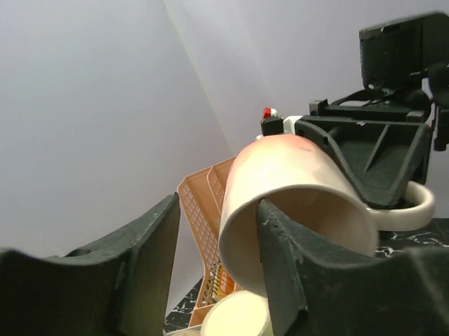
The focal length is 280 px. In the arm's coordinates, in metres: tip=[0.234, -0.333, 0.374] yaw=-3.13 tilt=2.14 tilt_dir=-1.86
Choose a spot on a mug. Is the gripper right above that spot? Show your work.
Mug: pixel (283, 169)
Spot straight below the gripper: (225, 222)
Gap right in the image ≈ 0.041 m
Gap up in the image ≈ 0.009 m
Image right, in the arm's axes = (cos(yaw), sin(yaw)) = (cos(-3.13), sin(-3.13)) = (-1.000, -0.012)
Image up, in the arm's axes = (-sin(yaw), cos(yaw)) = (0.012, -1.000)
Move = gap right × image right + gap up × image up = 0.041 × (-1.000, -0.012) + 0.009 × (0.012, -1.000) = (-0.041, -0.009) m
New position = tip + move = (0.234, -0.333) + (-0.041, -0.009) = (0.193, -0.342) m
Distance to move = √((-0.041)² + (-0.009)²) = 0.042 m
Lined up (within 0.02 m)? 0.042 ≥ 0.02, so no
